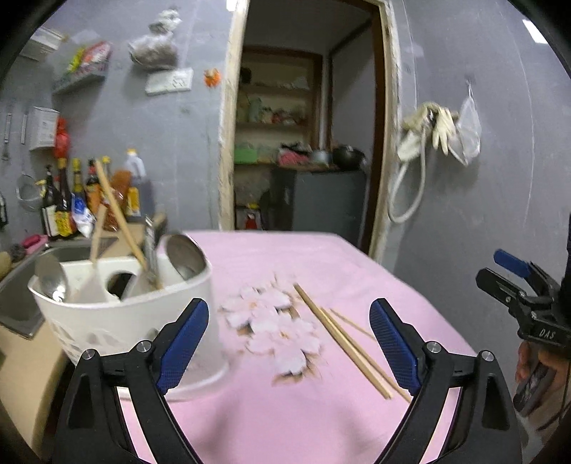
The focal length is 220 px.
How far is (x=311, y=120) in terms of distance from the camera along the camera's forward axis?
186.2cm

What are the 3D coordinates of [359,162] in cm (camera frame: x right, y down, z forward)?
(46.0, -49.1, 126.6)

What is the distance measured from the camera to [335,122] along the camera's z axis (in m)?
1.66

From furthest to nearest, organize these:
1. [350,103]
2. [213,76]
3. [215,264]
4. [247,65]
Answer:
1. [247,65]
2. [350,103]
3. [213,76]
4. [215,264]

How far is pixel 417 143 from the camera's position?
2.332 feet

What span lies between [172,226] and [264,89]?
168.5 cm

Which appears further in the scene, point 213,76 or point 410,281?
point 410,281

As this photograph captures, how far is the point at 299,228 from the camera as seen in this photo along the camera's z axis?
1265 mm

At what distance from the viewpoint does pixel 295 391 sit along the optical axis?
0.18 metres

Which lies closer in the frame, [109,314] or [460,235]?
[109,314]

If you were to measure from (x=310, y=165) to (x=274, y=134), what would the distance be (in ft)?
2.87

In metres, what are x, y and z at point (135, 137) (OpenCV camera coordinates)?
(-0.540, -0.369, 0.584)

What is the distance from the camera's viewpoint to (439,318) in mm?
266

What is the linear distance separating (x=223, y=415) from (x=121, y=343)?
109 millimetres

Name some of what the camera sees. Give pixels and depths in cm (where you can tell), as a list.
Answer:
- pink flowered tablecloth (286, 410): 15.5 cm
- doorway (303, 143): 201.2 cm
- white utensil holder (118, 321): 10.6 cm
- steel sink (21, 286)

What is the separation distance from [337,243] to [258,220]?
1.37 metres

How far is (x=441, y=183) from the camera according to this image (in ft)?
2.35

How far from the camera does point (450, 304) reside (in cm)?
68.1
